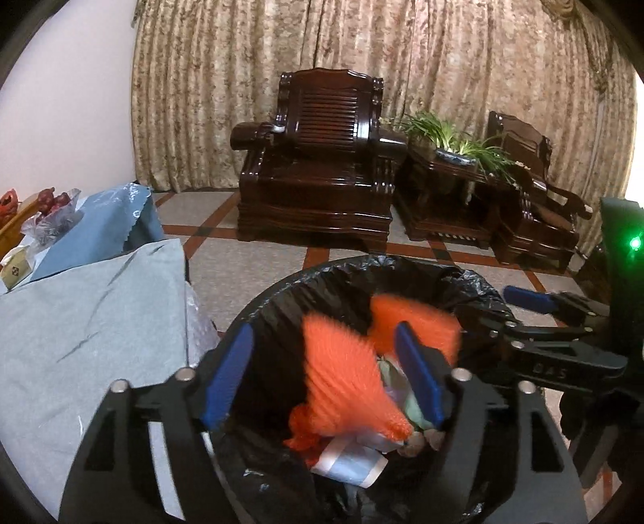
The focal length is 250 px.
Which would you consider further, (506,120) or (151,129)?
(151,129)

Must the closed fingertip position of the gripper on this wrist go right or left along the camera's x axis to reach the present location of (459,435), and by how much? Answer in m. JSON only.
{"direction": "right", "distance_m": 0.038}

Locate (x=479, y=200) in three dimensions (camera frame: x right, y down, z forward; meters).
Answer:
(1.213, -0.497, 1.610)

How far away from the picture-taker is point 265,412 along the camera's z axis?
22.0 cm

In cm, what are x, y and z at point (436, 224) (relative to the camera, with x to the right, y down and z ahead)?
(69.3, -24.6, 141.4)

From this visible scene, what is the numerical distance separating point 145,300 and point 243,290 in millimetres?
766

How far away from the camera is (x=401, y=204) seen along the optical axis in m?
1.661

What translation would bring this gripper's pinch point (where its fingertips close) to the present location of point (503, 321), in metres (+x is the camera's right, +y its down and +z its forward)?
(0.126, 0.005, 0.007)

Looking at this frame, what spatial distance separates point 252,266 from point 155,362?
980 mm

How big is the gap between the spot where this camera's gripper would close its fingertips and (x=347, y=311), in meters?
0.204

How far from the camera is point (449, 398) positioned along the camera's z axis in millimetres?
68

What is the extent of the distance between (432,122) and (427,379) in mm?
1640

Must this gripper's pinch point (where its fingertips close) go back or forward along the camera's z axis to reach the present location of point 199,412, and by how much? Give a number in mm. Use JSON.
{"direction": "back", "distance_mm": 73}

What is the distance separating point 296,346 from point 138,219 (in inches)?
34.32

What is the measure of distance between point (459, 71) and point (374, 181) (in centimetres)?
131.6

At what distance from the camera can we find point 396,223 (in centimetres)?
162.0

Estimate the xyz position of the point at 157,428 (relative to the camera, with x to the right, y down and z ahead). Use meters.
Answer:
(-0.148, 0.145, 0.144)

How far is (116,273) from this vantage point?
0.302m

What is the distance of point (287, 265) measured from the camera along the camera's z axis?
1.182 m

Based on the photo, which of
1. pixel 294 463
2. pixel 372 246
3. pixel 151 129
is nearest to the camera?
pixel 294 463

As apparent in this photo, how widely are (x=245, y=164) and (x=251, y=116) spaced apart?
2.824 feet

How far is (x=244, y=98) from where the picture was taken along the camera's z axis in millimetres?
1574

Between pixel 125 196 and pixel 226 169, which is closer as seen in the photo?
pixel 125 196

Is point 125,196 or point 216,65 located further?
point 216,65

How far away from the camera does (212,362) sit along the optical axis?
0.081 metres

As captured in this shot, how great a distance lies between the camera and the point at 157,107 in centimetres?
151.3

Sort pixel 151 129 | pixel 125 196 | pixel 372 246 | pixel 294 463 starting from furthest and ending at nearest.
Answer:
1. pixel 151 129
2. pixel 372 246
3. pixel 125 196
4. pixel 294 463
